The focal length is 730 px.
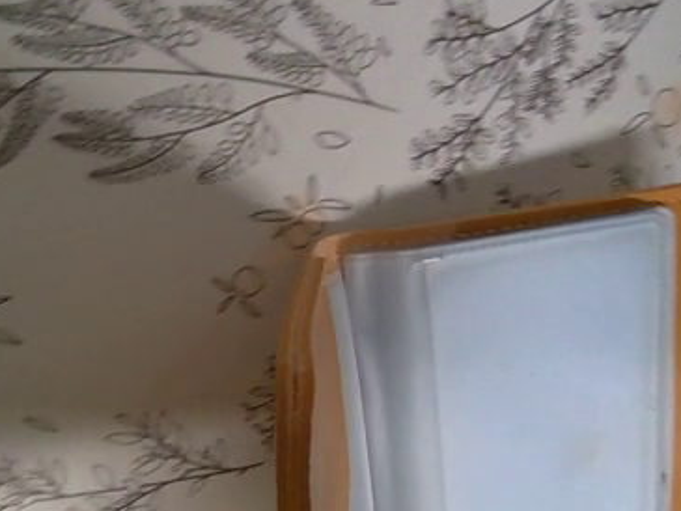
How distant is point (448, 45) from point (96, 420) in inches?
3.84

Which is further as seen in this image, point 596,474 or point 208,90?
point 596,474

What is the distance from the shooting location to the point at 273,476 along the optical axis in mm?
140

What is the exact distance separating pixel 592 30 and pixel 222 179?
0.089 meters

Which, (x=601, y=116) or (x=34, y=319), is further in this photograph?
(x=601, y=116)

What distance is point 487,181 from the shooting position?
0.510ft

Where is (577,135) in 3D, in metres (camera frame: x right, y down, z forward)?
(0.051, -0.026, 0.165)

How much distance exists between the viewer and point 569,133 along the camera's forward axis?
0.538ft

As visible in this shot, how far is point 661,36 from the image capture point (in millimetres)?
173

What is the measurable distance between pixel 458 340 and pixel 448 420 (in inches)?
0.60

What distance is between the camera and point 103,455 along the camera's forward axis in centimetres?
12.4

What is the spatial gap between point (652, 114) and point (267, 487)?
0.121 metres

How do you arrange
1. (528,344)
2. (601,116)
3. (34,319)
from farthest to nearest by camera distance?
(601,116) → (528,344) → (34,319)

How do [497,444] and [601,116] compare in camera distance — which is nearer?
[497,444]

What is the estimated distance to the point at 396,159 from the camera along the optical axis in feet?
0.475

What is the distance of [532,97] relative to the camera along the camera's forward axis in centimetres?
15.8

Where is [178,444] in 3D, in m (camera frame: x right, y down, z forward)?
(-0.030, 0.035, 0.131)

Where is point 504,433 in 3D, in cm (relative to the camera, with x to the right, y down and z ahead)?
(3.1, 3.4, 13.9)

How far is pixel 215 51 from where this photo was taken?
126 mm

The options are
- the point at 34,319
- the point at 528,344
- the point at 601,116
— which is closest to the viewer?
the point at 34,319

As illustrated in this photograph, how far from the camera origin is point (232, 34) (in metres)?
0.127

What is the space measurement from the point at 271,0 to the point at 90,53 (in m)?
0.033

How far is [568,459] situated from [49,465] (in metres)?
0.099
